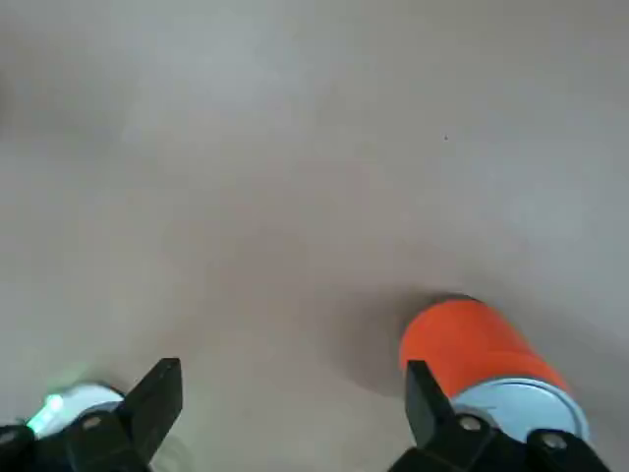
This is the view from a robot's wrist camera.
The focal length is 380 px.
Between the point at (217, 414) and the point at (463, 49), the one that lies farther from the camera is the point at (217, 414).
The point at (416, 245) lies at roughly 0.58 meters from the camera.
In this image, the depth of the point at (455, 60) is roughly 0.51 meters.
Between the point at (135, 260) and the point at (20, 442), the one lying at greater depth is the point at (135, 260).
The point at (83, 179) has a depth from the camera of 0.58 meters.
